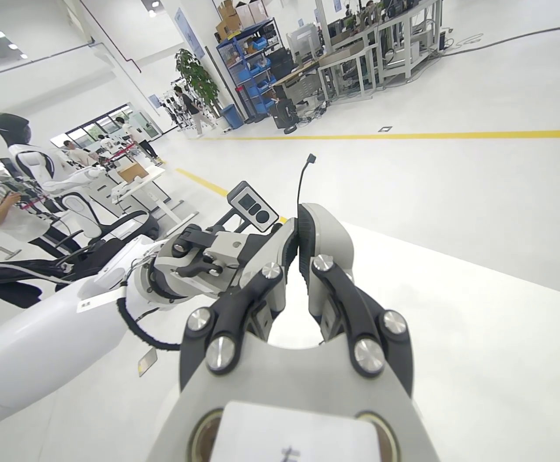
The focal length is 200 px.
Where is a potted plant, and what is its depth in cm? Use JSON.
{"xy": [187, 63], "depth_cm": 440.3}
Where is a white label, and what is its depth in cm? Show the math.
Pixel: (253, 432)
Endpoints: (218, 431), (376, 431)
Apparent span = 376 - 218 = 158 px
Actual span ≈ 3.5 cm
Depth = focal length · actual span / apparent span = 200 · 3.5 / 158 = 4.4 cm
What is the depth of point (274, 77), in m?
4.161
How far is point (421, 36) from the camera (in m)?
3.035
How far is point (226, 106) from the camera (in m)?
5.076
